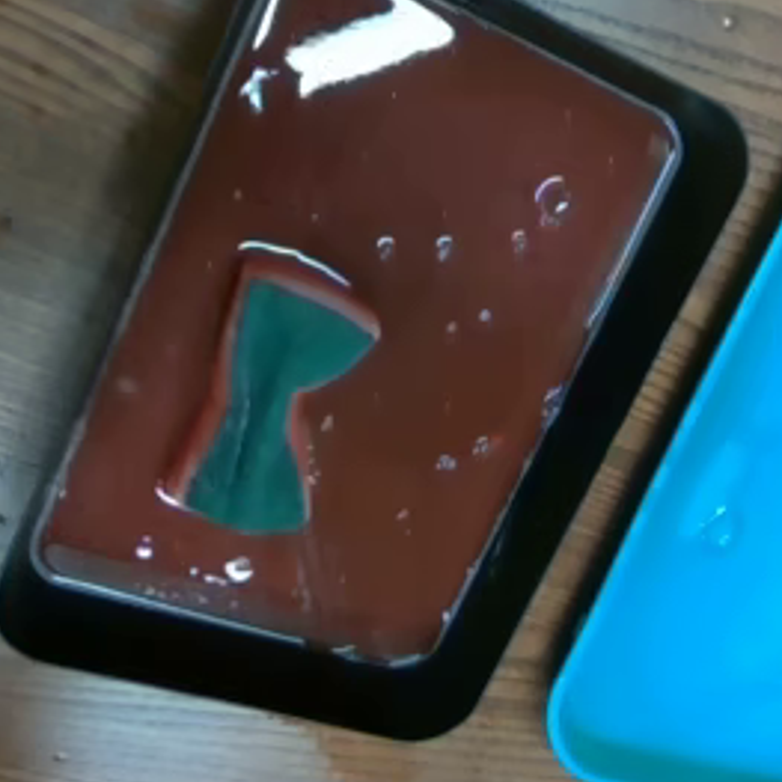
From the point of view of a person staring straight into this camera, is the teal sponge toward their left or right? Answer: right
Pulling the teal sponge toward the side edge of the photo it's farthest from: left or right? Answer: right
